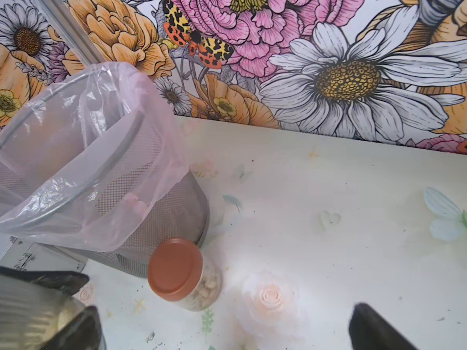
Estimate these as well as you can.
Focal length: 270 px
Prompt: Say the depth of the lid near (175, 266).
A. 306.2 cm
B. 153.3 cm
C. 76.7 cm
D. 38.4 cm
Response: D

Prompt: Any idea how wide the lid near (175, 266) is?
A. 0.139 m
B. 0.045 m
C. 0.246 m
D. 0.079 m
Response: D

